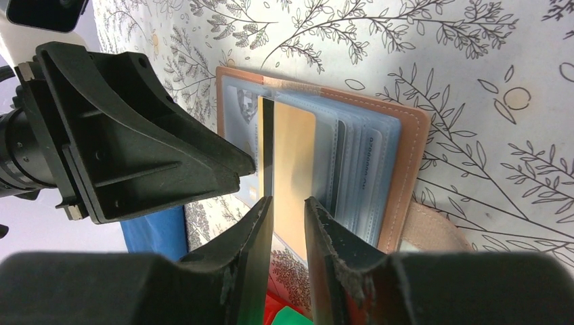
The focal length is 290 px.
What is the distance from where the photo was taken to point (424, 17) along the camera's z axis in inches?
4.32

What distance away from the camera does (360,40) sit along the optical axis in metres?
0.132

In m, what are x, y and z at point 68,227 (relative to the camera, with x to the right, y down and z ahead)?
(-0.459, 0.129, 0.601)

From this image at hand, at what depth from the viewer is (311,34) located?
15.1 cm

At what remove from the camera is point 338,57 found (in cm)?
14.2

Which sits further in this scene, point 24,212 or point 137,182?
point 24,212

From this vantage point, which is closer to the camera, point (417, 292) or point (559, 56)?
point (417, 292)

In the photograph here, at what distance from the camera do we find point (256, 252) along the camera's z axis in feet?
0.288

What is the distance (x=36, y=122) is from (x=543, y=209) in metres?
0.234

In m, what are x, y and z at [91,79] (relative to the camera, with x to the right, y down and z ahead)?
(-0.105, -0.046, 0.153)

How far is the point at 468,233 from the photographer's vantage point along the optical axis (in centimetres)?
11.8

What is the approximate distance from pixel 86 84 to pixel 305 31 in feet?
0.380

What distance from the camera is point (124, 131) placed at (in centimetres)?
16.0

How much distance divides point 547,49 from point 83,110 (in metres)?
0.201

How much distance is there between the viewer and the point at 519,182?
101 millimetres

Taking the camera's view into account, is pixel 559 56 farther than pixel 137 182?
No

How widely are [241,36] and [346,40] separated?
0.085m

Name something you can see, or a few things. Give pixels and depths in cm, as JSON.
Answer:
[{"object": "gold card", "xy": [291, 149], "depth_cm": 15.8}]
